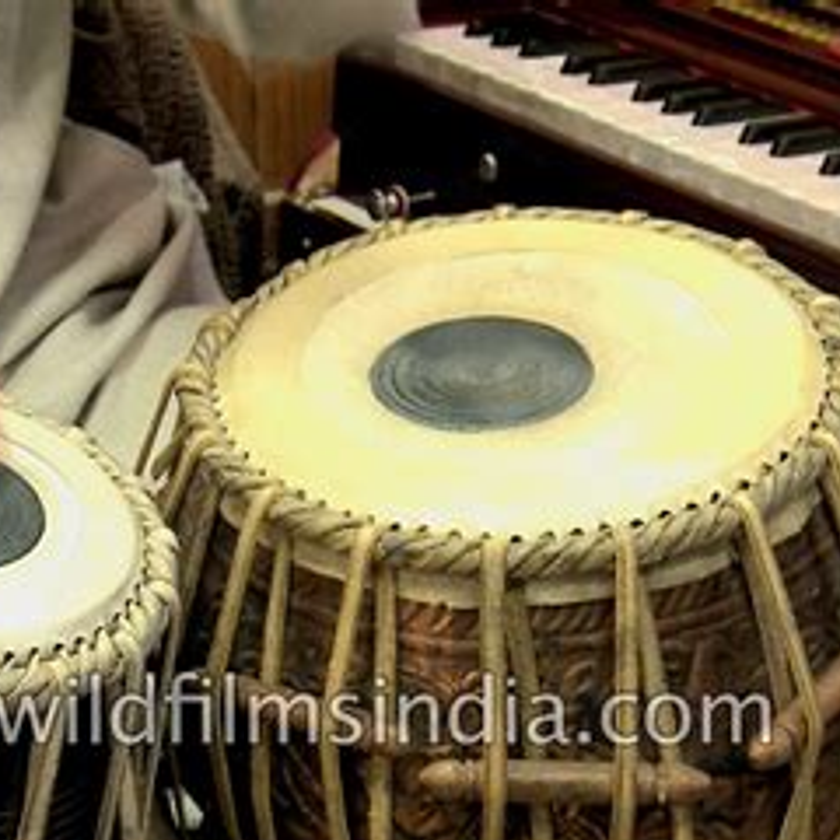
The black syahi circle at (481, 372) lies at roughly 1.34 metres from the camera.
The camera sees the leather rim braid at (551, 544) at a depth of 1.26 metres.
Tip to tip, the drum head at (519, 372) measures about 0.22 metres.
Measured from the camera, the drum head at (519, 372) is 1.34 metres away.
